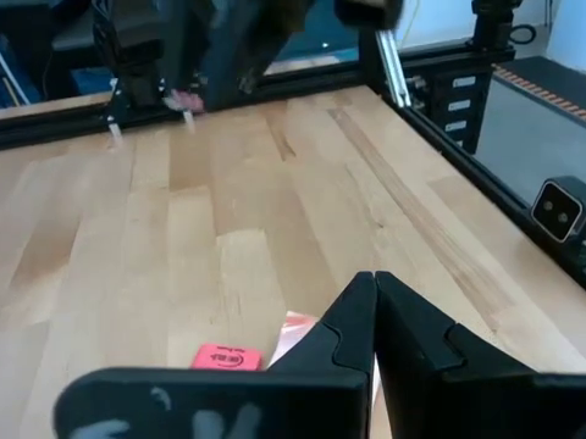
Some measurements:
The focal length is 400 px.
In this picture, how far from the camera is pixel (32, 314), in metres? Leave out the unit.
0.354
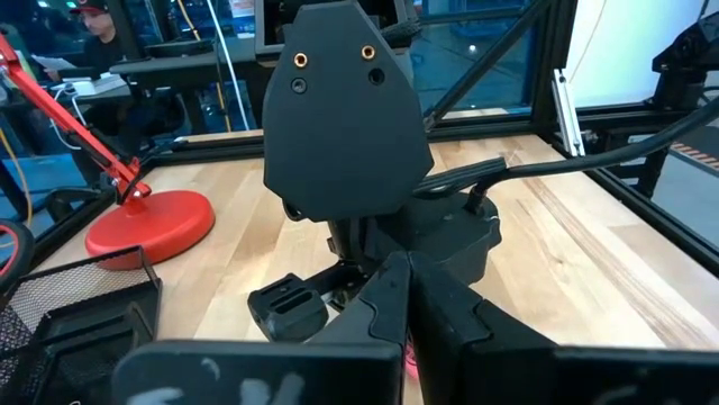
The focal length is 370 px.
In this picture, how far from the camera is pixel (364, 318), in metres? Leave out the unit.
0.065
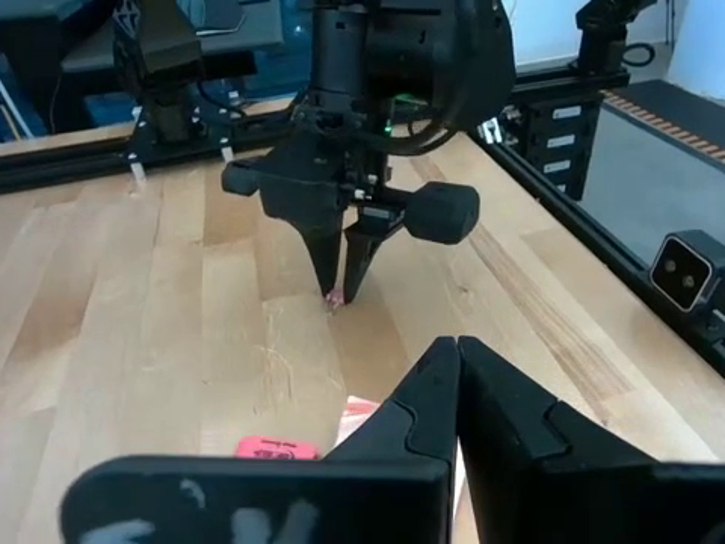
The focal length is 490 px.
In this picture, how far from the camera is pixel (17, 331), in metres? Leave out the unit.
0.409
